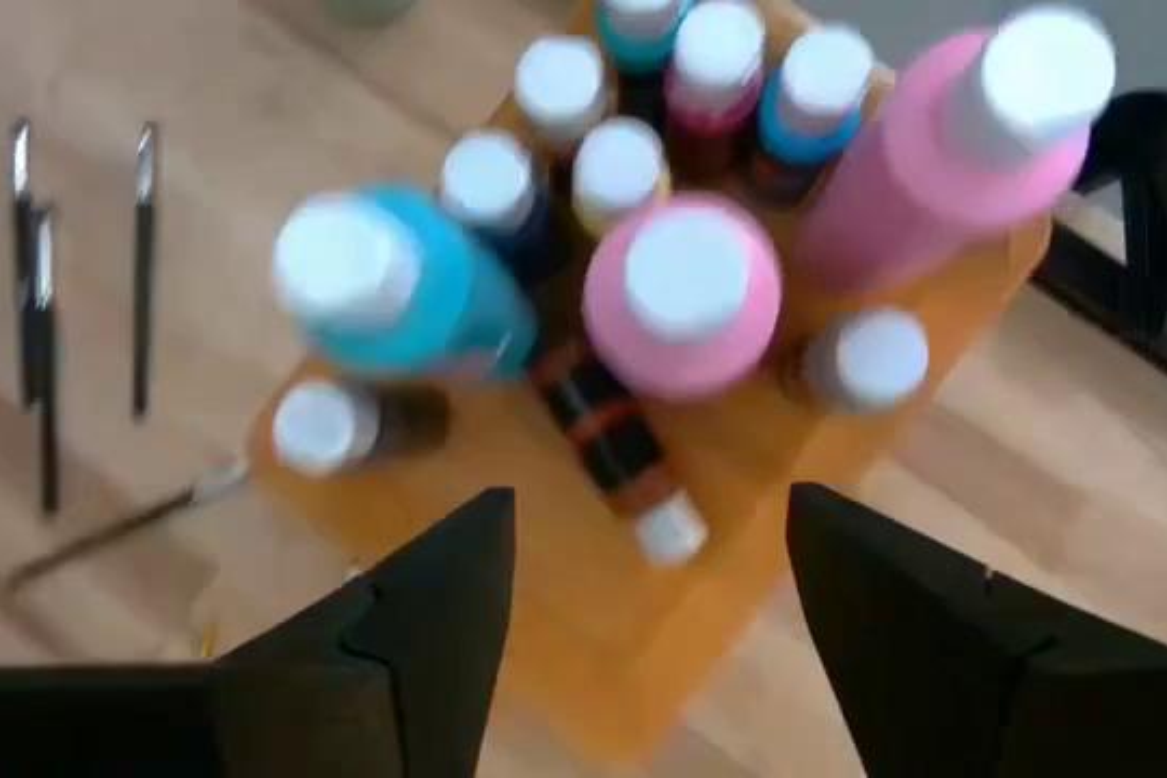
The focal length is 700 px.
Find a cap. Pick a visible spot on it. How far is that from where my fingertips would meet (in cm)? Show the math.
Where the fingertips would meet: pixel (667, 508), depth ~ 10.9 cm
Cap: pixel (1031, 89), depth ~ 14.6 cm
Ahead = object depth - fingertip depth = 14.6 - 10.9 = 3.7 cm
Right of the fingertips ~ 8.0 cm
Down from the fingertips ~ -8.1 cm
Distance = sqrt(ahead**2 + right**2 + down**2) = sqrt(3.7**2 + 8.0**2 + (-8.1)**2) = 12.0 cm
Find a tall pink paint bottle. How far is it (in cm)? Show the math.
Location: (960, 163)
Edges: (907, 67), (997, 235)
Apparent span = sqrt((997 - 907)**2 + (235 - 67)**2) = 191 px
Real span ~ 4.8 cm
Depth = focal length * real span / apparent span = 700 * 4.8 / 191 = 17.6 cm
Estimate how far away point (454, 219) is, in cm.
22.8
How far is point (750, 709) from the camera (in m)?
0.306
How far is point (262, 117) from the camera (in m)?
0.332
